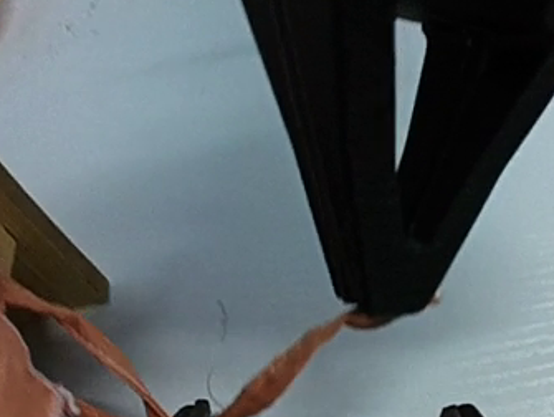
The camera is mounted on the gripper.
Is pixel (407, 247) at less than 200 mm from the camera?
Yes
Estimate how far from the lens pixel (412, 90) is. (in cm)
Approx. 25.7 cm
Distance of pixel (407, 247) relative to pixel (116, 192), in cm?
Approx. 18.0 cm
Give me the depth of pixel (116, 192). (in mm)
Approx. 254 mm
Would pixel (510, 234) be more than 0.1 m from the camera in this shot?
Yes
